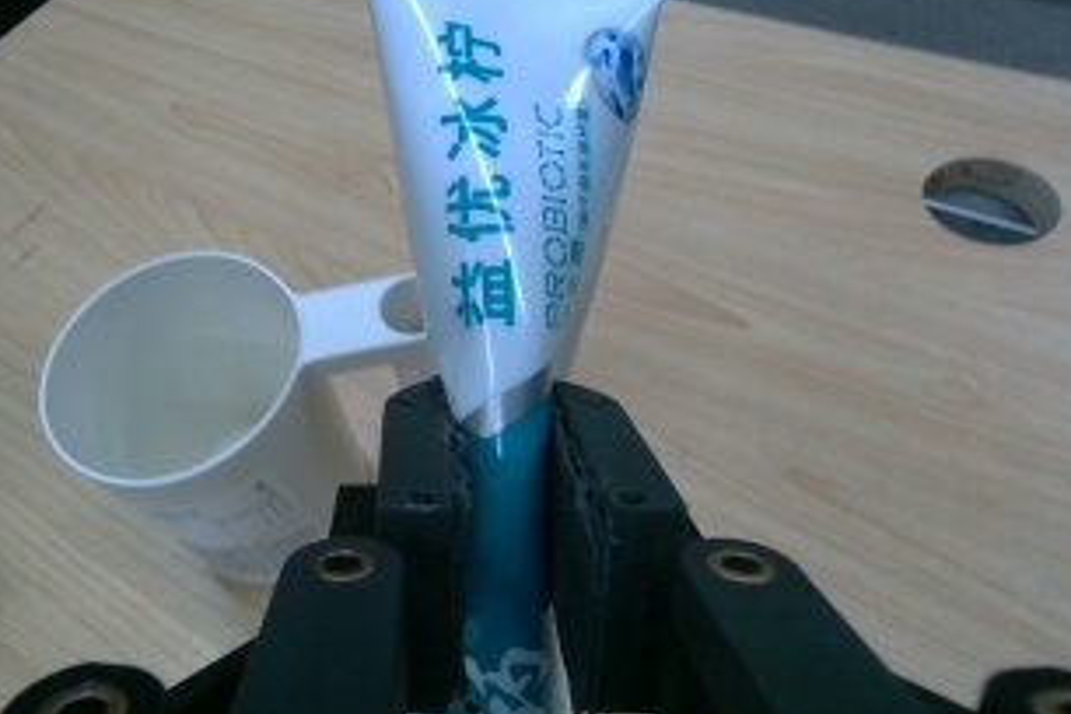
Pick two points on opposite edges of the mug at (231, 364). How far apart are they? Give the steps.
Real size ≈ 8.2 cm
Edge pixels: (113, 280), (341, 443)
Apparent size = √((341 - 113)² + (443 - 280)²) = 280 px
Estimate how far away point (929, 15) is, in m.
1.273
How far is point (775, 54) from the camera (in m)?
0.378
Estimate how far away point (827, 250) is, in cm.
31.2
